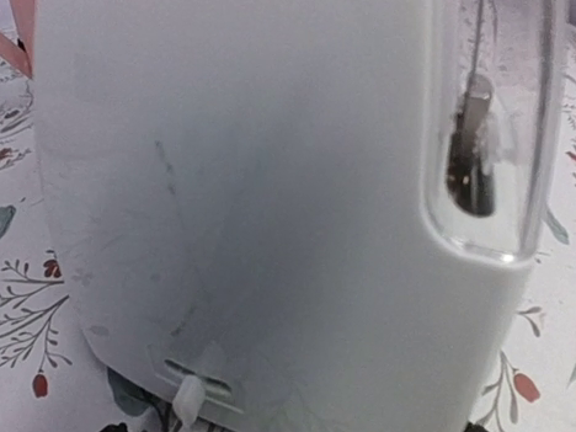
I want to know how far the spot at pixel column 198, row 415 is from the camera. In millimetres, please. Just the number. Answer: 98
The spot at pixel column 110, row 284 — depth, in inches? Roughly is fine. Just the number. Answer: 3
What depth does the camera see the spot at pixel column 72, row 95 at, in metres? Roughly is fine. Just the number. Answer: 0.07
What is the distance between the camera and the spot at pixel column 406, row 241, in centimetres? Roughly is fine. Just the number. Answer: 6
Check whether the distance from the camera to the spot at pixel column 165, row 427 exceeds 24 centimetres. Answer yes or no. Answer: no
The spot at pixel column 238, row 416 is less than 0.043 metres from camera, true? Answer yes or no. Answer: no
